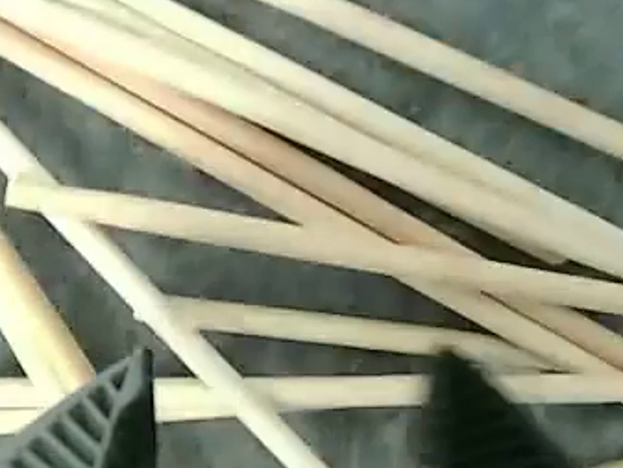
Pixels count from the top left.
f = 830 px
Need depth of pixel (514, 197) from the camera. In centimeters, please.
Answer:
about 16.2 centimeters
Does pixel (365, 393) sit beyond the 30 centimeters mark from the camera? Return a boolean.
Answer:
false
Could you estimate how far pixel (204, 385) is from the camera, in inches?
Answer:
about 6.3 inches
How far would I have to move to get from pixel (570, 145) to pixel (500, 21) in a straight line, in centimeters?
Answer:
about 2.8 centimeters
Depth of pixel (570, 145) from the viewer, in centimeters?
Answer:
about 16.7 centimeters
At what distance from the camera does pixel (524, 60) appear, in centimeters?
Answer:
about 16.3 centimeters
